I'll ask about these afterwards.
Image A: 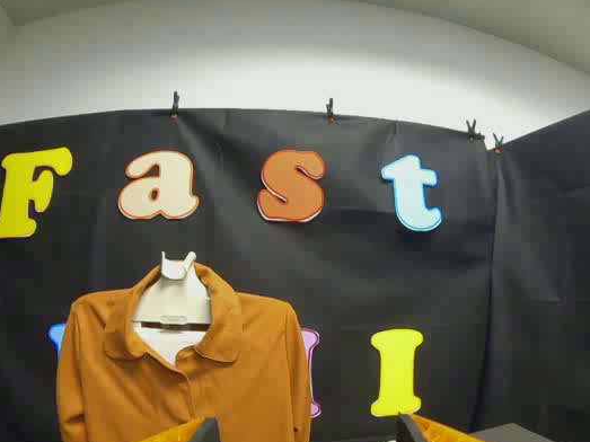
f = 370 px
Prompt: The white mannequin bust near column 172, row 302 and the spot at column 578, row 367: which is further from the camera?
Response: spot at column 578, row 367

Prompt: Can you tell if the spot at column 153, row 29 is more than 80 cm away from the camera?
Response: yes

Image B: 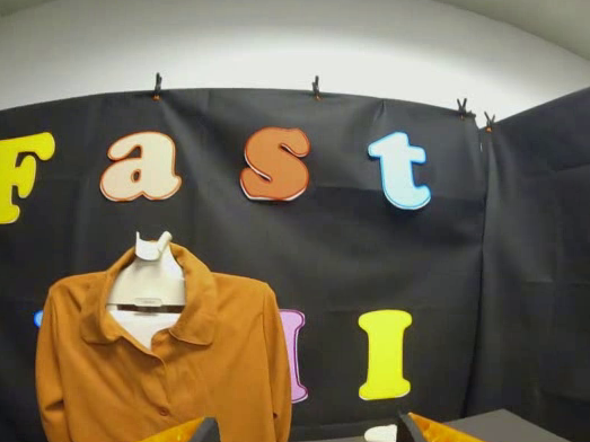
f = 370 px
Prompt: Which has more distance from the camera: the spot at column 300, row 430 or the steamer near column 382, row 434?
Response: spot at column 300, row 430

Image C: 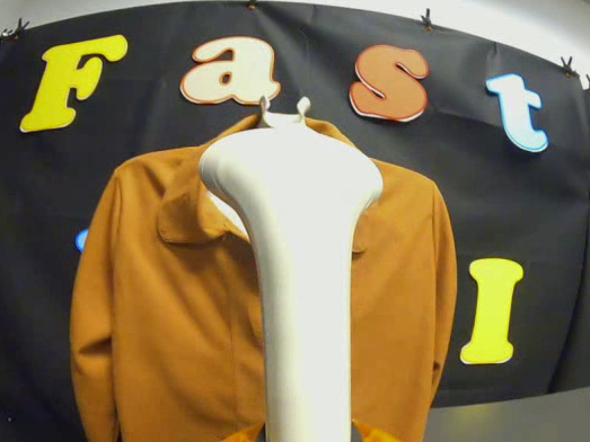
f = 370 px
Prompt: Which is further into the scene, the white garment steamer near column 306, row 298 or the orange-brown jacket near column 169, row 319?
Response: orange-brown jacket

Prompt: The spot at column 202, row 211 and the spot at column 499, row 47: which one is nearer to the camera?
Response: spot at column 202, row 211

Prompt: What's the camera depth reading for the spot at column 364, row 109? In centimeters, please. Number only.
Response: 83.4

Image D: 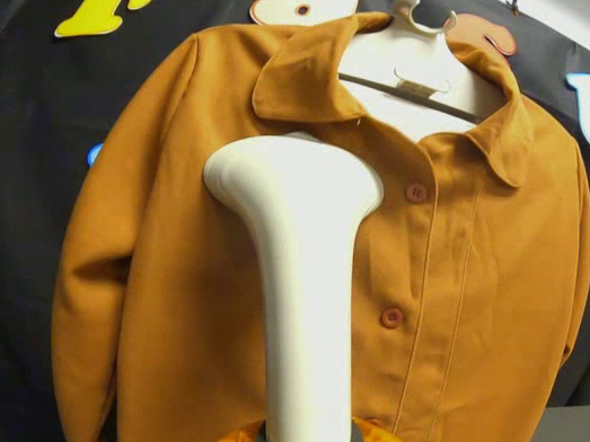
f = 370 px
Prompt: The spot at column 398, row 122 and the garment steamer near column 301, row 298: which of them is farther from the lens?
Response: spot at column 398, row 122

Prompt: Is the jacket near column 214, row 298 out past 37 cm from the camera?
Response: no

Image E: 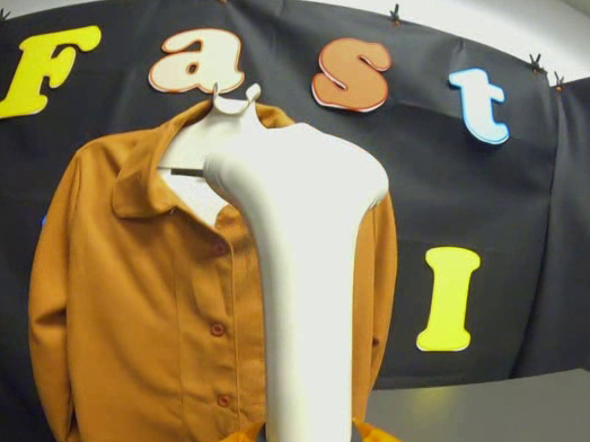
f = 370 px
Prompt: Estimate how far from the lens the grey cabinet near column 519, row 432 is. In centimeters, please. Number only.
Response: 33.5

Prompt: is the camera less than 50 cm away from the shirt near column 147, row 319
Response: yes

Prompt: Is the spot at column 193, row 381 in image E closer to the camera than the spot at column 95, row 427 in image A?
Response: yes

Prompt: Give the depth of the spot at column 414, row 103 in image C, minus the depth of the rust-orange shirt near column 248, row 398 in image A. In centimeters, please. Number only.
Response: 32.8

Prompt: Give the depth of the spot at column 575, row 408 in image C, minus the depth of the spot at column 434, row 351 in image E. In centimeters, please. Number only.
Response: -46.7

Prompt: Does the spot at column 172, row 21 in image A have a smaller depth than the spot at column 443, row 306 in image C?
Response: no

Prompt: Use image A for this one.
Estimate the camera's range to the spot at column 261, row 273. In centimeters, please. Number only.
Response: 98.9

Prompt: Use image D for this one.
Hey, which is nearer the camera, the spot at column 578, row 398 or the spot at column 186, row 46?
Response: spot at column 186, row 46

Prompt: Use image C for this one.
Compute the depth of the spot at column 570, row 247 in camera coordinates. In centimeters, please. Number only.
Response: 84.4

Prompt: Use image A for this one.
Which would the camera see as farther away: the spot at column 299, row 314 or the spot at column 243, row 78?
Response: spot at column 243, row 78

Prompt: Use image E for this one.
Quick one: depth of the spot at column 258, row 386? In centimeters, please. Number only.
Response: 36.6

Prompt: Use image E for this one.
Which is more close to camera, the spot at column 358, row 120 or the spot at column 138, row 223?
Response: spot at column 138, row 223

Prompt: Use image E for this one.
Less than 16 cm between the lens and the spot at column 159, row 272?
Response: no

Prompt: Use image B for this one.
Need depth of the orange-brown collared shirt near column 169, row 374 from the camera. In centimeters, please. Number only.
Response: 49.9

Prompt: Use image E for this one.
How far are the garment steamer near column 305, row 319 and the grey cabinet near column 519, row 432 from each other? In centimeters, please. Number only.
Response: 45.3

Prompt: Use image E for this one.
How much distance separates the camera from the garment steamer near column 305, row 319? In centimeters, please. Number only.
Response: 11.3

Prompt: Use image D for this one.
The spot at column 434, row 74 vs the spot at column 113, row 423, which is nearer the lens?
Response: spot at column 113, row 423

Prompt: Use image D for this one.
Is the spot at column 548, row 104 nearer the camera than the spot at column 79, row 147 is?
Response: no

